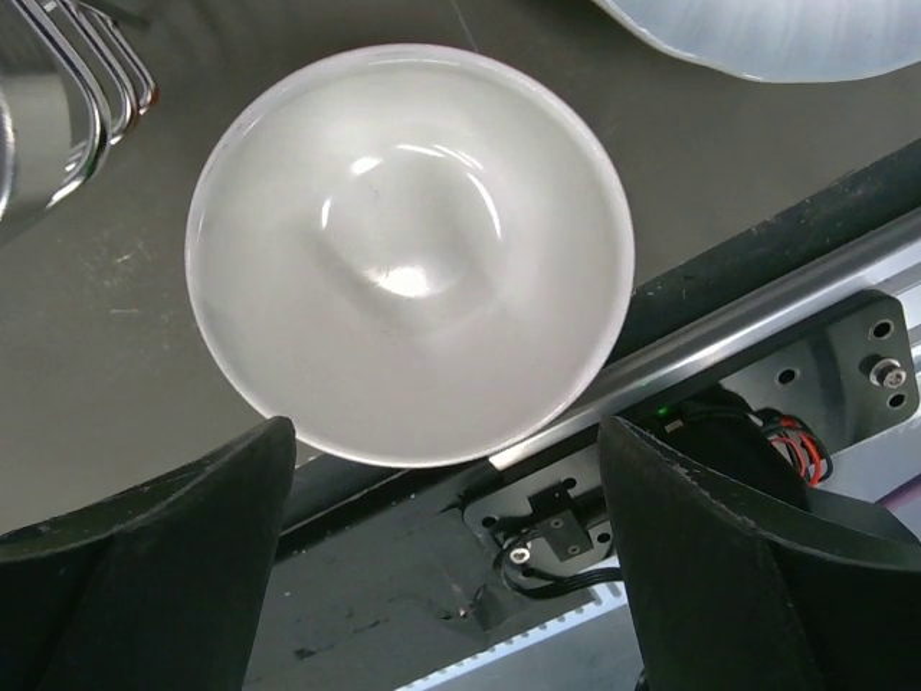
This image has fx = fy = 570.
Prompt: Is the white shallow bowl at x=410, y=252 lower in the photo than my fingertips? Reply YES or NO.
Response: NO.

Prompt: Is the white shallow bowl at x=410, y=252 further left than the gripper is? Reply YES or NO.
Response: YES

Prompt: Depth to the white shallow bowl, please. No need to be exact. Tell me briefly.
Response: Around 19 centimeters.

